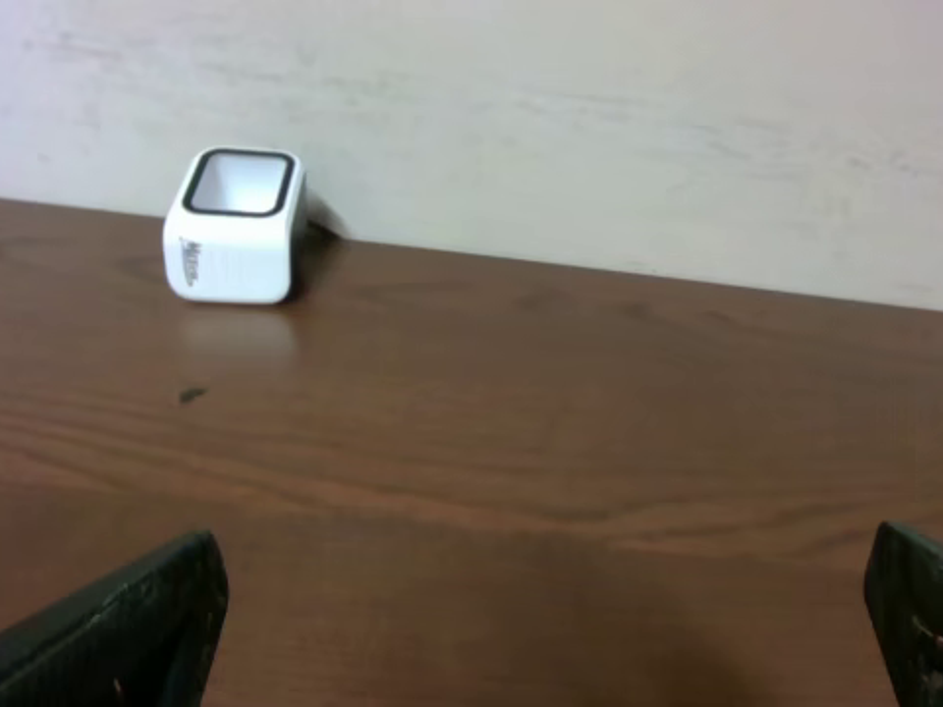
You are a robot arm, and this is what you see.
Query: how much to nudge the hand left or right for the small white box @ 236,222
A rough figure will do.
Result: Something like 22cm left.
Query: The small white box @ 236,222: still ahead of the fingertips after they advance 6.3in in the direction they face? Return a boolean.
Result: true
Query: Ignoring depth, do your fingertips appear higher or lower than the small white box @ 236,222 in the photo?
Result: The fingertips are lower in the photo.
